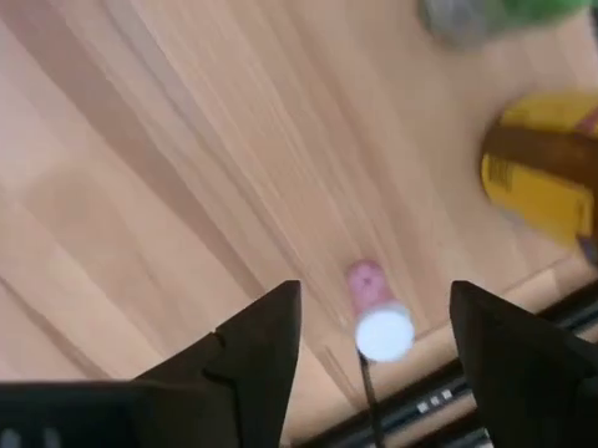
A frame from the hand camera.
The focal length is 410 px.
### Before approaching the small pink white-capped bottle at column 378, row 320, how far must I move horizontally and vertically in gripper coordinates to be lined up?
right 0.6 cm and down 4.8 cm

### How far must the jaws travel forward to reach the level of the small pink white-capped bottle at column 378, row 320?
6.1 cm

